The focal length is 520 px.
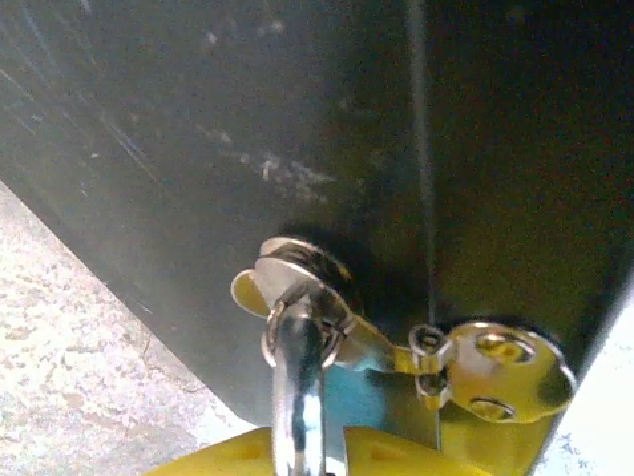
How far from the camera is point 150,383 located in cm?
15.2

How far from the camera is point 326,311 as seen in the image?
70 millimetres

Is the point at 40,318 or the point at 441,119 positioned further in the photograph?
the point at 40,318

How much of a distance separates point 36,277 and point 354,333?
0.244 feet

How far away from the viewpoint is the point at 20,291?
106 mm

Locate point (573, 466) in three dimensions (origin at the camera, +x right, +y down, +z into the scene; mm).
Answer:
(279, 248, 559)

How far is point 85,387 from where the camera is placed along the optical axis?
0.426 feet

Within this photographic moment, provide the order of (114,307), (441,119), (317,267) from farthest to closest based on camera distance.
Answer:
1. (114,307)
2. (317,267)
3. (441,119)

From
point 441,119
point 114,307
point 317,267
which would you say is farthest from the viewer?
point 114,307

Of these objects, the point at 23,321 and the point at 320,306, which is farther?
the point at 23,321

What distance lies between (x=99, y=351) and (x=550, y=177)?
4.65 inches

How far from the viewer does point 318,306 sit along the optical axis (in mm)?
69

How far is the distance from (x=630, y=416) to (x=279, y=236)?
2.051 ft

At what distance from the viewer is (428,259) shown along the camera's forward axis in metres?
0.060

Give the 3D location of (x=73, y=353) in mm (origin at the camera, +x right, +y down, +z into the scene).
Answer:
(-59, 28, 123)

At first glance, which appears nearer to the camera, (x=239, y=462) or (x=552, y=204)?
(x=552, y=204)

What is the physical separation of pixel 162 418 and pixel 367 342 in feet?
0.367

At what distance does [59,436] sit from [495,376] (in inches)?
4.38

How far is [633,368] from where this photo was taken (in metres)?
0.569

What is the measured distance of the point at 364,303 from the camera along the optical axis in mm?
72

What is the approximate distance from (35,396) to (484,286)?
0.352ft

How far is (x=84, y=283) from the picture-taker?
4.74 inches

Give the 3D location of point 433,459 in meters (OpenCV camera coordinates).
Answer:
(0.017, 0.032, 0.075)
